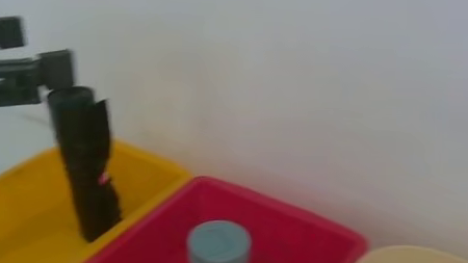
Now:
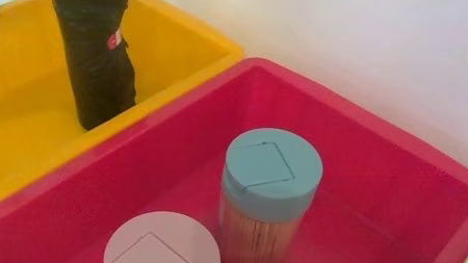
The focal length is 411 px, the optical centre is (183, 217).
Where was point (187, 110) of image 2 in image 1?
[158, 217]
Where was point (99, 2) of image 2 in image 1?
[94, 159]
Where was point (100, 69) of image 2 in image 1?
[96, 198]
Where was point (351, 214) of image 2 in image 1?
out of view
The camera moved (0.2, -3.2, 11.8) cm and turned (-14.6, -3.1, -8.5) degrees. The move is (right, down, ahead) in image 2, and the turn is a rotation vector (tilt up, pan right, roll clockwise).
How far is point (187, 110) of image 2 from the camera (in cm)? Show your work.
Same point in image 1: (158, 217)
Lens distortion: small
With the camera's turn undone = (158, 217) rotated by (14.6, 3.1, 8.5) degrees = (188, 108)
Disparity in y = 108 − 110 = -2 px, too small to triangulate
Estimated depth ≈ 25.9 cm
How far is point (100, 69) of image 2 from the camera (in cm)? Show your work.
Same point in image 1: (96, 198)
Lens distortion: small
With the camera's turn undone = (96, 198) rotated by (14.6, 3.1, 8.5) degrees = (127, 79)
Disparity in x = 127 − 100 = 27 px
Pixels from centre = 127 − 183 = -56 px
Depth = (focal length × move right − pixels from centre × move ahead) ÷ disparity = (411 × 0.2 − (-56) × 11.8) ÷ 27 = (82.2 − (-660.8)) ÷ 27 = 743 ÷ 27 = 27.5 cm
